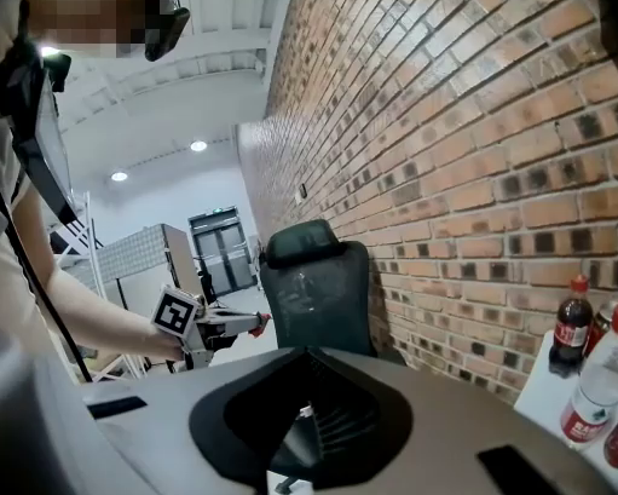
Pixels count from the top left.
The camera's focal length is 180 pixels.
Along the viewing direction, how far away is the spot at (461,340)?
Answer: 16.4 in from the camera.
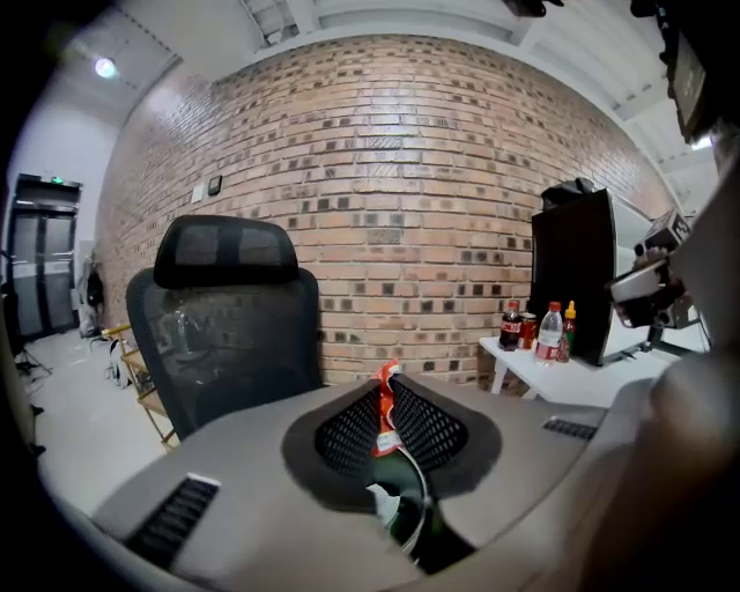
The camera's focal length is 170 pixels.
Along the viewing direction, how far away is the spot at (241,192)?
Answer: 22.4 in from the camera.
